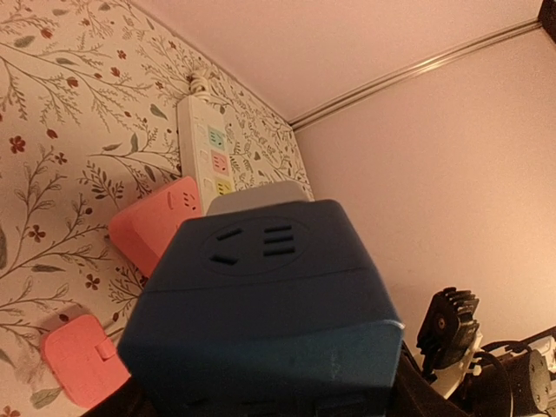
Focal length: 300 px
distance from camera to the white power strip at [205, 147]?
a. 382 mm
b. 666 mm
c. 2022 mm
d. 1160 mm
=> a
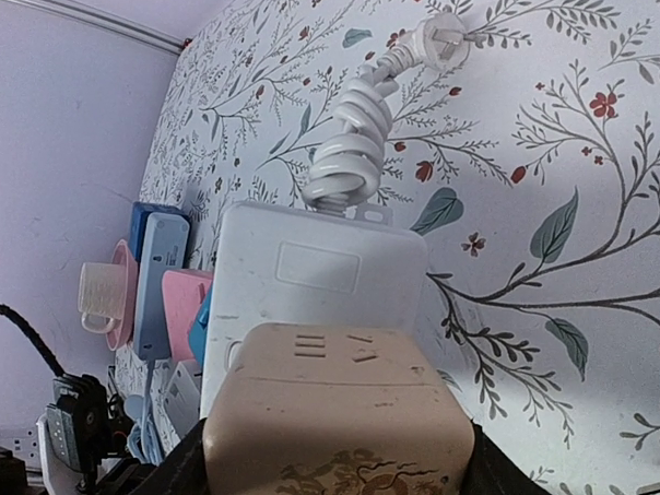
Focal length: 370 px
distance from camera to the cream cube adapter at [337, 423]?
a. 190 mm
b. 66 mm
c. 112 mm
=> b
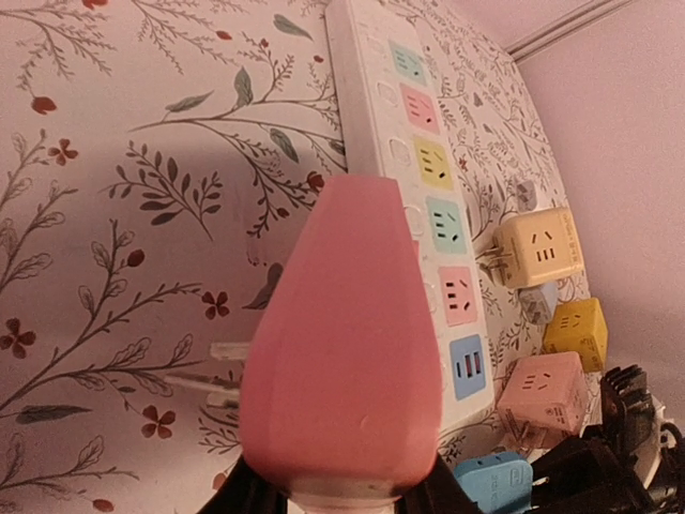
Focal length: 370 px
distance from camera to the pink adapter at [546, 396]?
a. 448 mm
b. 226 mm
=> b
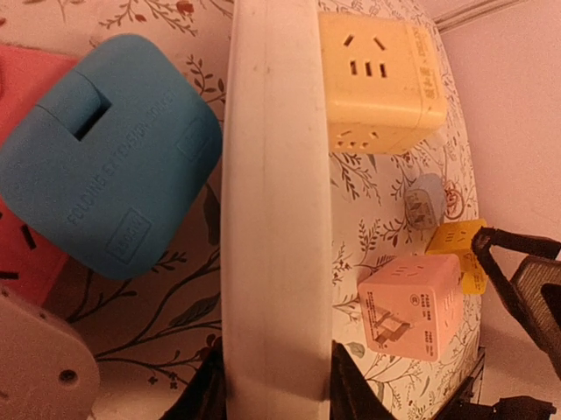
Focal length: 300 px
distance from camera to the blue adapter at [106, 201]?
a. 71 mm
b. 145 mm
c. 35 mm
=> a
